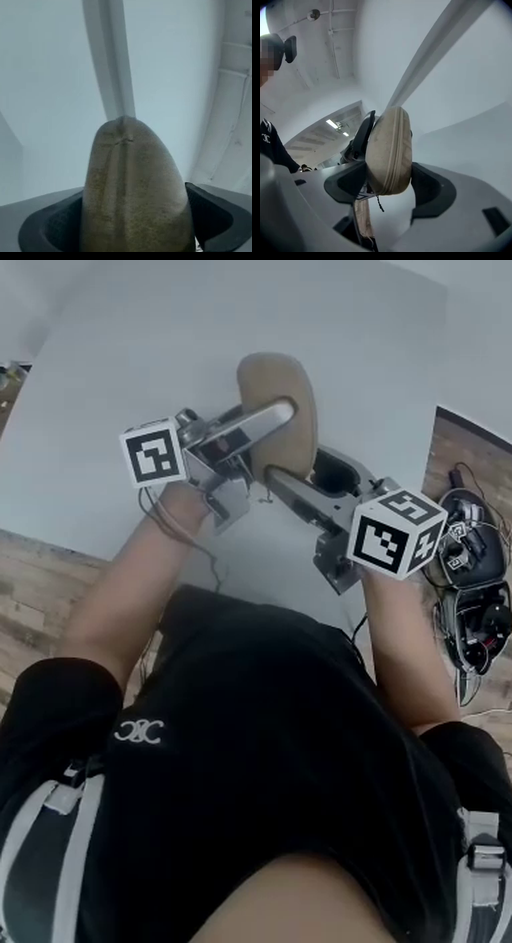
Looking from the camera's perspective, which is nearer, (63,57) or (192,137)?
(63,57)

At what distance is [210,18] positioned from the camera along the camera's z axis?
3.164 feet

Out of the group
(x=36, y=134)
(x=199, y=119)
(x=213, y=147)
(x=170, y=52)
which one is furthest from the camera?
(x=213, y=147)

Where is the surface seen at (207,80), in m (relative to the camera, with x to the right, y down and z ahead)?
(1.103, -0.626, 1.458)

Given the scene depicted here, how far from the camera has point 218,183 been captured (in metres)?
2.586

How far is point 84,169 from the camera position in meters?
1.108

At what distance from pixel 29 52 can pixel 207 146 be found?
313.0cm

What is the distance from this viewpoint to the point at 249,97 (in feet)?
4.605

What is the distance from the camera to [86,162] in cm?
108.6

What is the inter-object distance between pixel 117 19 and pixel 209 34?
1.169m

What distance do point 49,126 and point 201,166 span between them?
3.376 meters

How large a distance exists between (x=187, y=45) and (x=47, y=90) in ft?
3.865

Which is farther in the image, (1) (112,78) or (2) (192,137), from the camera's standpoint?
(2) (192,137)

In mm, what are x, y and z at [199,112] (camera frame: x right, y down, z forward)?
(1093, -193, 1705)

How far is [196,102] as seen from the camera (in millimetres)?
1499

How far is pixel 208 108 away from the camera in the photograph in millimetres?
1902

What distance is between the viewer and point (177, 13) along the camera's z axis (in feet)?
2.414

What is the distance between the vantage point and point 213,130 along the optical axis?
7.187 feet

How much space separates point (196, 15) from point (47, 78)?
135.5 centimetres

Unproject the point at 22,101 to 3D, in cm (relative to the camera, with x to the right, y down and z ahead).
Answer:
(-60.0, -13.7, 63.1)

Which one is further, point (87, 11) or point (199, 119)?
point (199, 119)

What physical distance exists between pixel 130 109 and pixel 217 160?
260.0 cm

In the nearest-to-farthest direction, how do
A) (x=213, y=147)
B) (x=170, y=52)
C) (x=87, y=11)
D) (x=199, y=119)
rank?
(x=87, y=11), (x=170, y=52), (x=199, y=119), (x=213, y=147)
